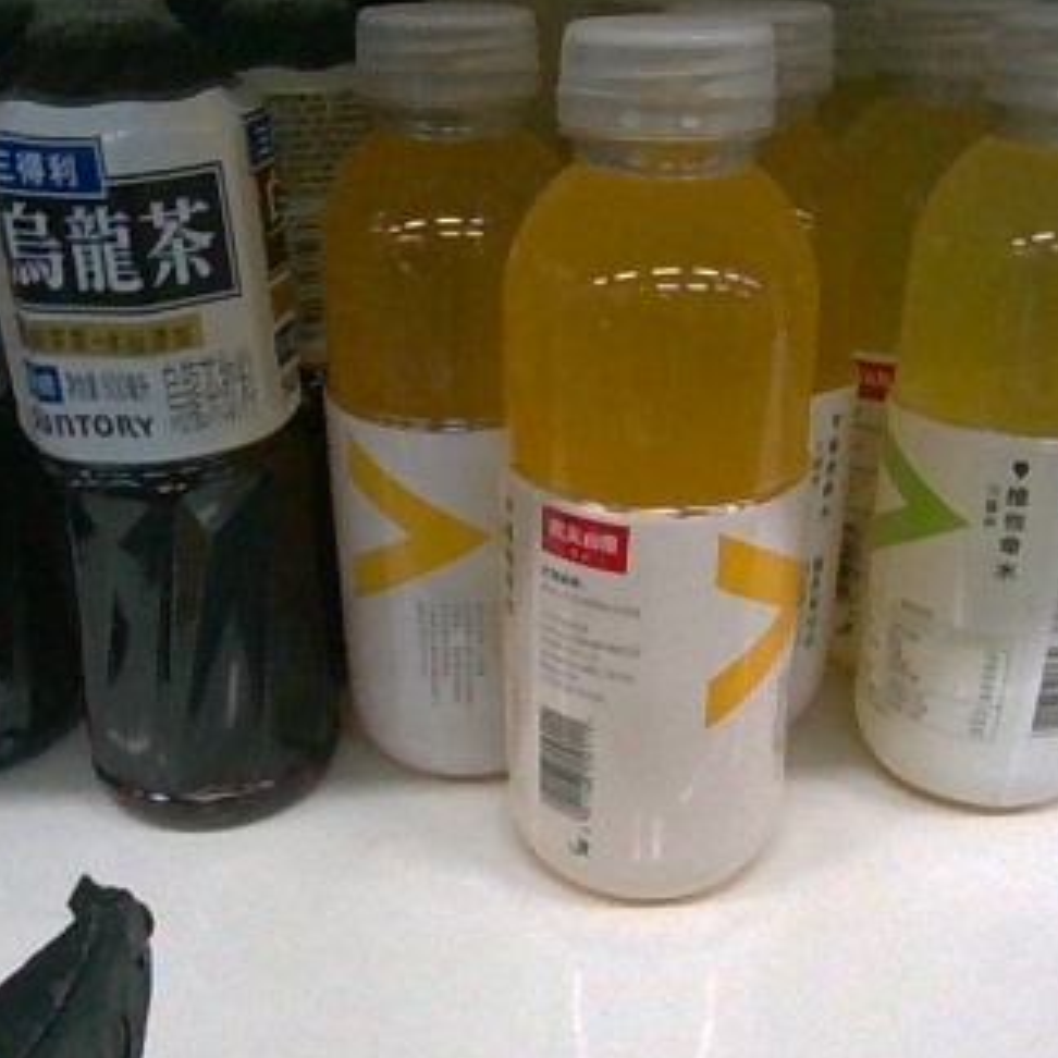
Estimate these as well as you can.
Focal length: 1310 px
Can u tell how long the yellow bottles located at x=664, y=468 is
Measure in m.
Taking its longest dimension, the yellow bottles located at x=664, y=468 measures about 0.181 metres.
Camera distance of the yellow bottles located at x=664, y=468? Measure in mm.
The range from the camera to the yellow bottles located at x=664, y=468 is 249 millimetres.
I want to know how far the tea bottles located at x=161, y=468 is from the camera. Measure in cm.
Along the camera's viewing axis, the tea bottles located at x=161, y=468 is 27.8 centimetres out.
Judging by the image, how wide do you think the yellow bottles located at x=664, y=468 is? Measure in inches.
The real width of the yellow bottles located at x=664, y=468 is roughly 2.4 inches.
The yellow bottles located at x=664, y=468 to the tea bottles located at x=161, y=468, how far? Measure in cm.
The yellow bottles located at x=664, y=468 and the tea bottles located at x=161, y=468 sit about 10.9 centimetres from each other.
